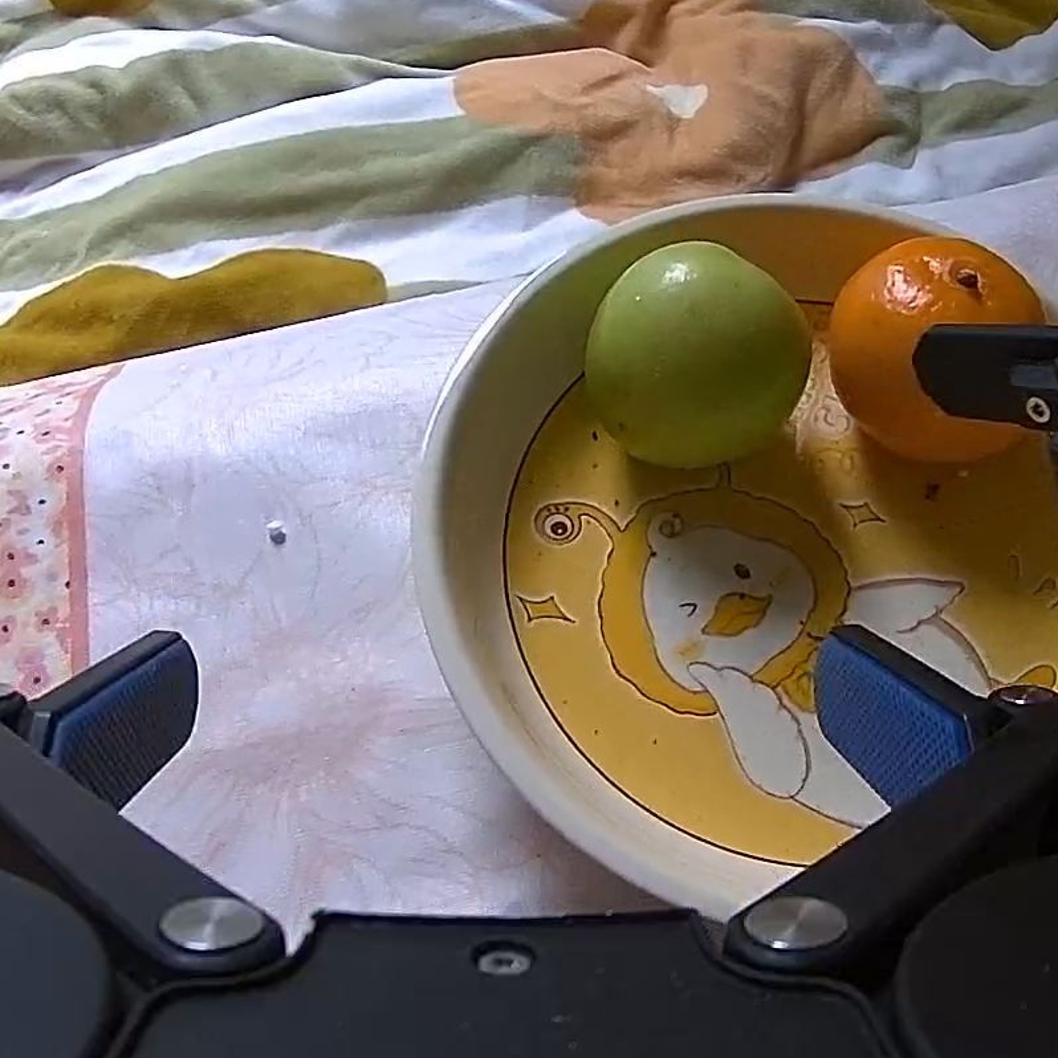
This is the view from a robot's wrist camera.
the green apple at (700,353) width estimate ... 0.054m
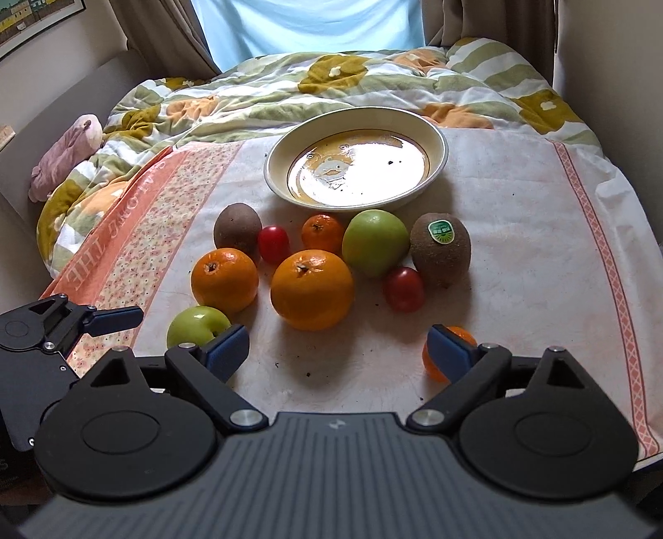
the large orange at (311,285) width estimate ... 0.060m
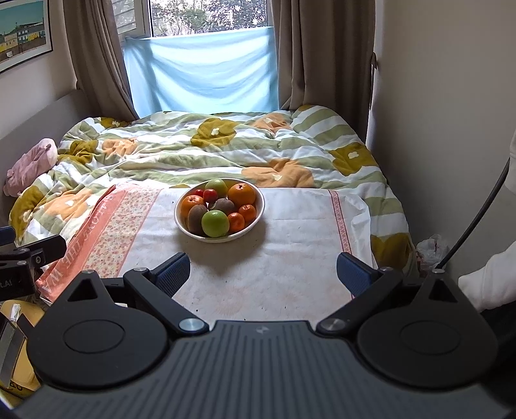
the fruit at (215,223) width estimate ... 0.054m
